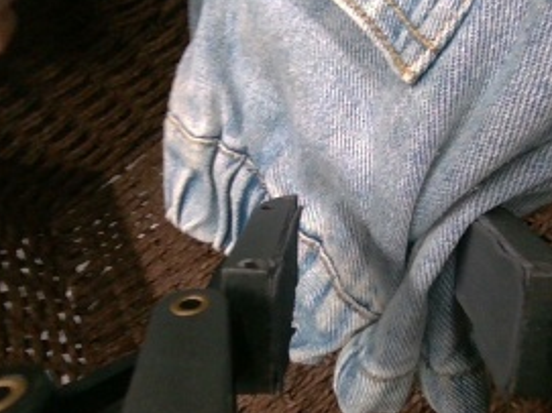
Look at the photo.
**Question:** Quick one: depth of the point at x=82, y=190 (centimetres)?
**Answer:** 29.5

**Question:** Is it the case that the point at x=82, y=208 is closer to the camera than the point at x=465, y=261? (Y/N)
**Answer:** N

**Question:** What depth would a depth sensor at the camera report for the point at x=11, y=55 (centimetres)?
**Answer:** 22.3

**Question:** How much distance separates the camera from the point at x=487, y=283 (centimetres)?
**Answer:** 7.6

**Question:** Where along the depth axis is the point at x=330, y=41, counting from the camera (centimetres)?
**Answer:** 10.3

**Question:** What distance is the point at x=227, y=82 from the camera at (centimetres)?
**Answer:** 14.5

